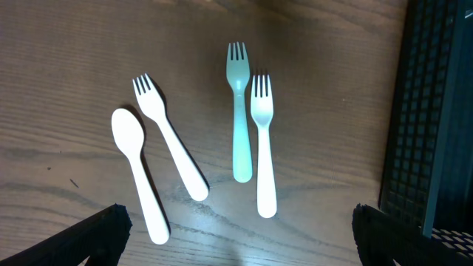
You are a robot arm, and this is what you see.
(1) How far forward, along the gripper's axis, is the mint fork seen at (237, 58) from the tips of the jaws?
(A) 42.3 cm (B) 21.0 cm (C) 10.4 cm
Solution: B
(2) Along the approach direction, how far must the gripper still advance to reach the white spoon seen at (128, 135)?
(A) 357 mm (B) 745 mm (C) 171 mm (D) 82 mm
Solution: C
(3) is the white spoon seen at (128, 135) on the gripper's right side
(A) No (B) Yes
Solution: A
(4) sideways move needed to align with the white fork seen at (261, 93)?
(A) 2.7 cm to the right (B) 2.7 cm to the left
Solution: A
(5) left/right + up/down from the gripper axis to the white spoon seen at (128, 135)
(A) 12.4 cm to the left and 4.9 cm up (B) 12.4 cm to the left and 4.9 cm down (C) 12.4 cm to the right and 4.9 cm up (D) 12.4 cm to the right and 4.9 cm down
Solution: B
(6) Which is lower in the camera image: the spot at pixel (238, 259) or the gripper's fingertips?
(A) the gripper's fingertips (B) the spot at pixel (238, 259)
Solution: B
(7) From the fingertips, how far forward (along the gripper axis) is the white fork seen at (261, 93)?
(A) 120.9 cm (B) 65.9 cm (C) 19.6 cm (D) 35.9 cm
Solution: C
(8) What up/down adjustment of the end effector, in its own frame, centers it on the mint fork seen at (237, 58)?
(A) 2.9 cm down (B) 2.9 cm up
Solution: B
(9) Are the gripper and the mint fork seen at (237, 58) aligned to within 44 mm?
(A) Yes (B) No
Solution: A
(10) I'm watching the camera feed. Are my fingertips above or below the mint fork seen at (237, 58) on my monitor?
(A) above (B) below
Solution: B
